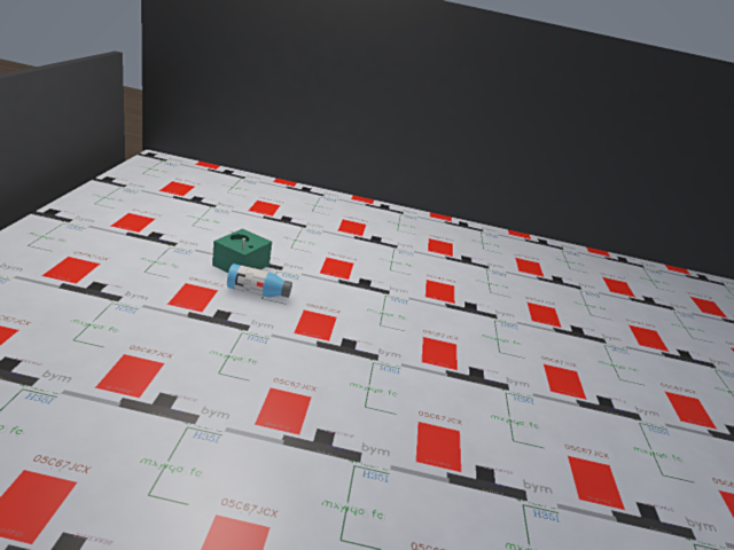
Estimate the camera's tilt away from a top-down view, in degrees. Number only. 62
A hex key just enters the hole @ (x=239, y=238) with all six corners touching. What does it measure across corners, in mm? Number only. 38
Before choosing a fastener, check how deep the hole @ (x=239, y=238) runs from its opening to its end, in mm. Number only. 12
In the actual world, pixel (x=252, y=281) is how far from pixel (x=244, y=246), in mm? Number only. 93
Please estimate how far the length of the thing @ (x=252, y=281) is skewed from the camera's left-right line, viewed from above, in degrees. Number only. 8
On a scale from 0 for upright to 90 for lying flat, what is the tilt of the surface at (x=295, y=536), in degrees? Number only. 90
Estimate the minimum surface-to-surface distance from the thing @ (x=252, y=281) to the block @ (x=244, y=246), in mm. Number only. 8
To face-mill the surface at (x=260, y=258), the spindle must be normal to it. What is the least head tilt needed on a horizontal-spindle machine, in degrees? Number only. 0
